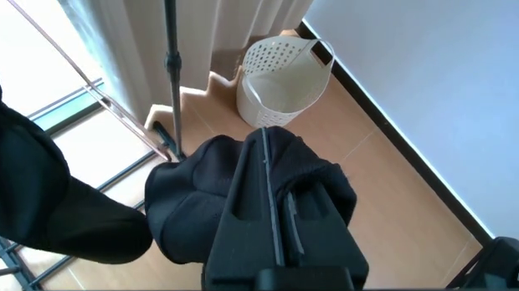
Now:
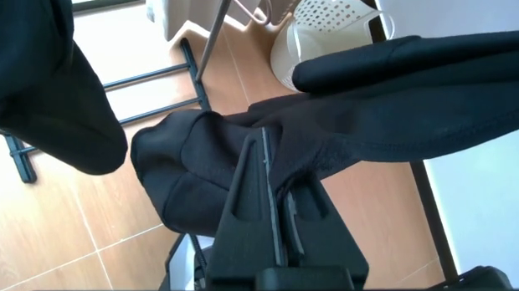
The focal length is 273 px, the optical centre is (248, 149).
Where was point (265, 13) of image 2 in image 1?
[219, 74]
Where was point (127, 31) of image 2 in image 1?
[102, 133]
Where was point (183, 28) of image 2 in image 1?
[151, 112]
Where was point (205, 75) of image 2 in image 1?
[184, 146]
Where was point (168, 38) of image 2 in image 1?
[141, 126]
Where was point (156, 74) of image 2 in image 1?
[140, 161]
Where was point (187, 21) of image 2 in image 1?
[153, 105]
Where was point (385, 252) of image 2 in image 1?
[417, 249]
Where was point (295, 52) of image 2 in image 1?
[255, 98]
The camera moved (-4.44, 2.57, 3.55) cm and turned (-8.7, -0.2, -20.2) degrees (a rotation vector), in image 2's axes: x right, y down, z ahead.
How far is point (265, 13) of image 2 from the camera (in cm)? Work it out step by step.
Same point in image 1: (219, 74)
Lens distortion: small
With the camera's turn undone = (219, 74) rotated by (8.7, 0.2, 20.2) degrees = (255, 22)
Disparity in x = 255 - 265 = -10 px
Pixels from centre = 255 - 248 = 7 px
Depth = (focal length * move right - pixels from centre * move ahead) / disparity = (273 * (-4.44) - 7 * 3.55) / (-10) = (-1212.12 - 24.85) / (-10) = -1236.97 / (-10) = 123.7 cm
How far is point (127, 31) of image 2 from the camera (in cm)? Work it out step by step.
Same point in image 1: (102, 133)
Lens distortion: small
With the camera's turn undone = (102, 133) rotated by (8.7, 0.2, 20.2) degrees = (120, 40)
Disparity in y = 40 - 31 = 9 px, too small to triangulate
Depth by eye: about 114.2 cm
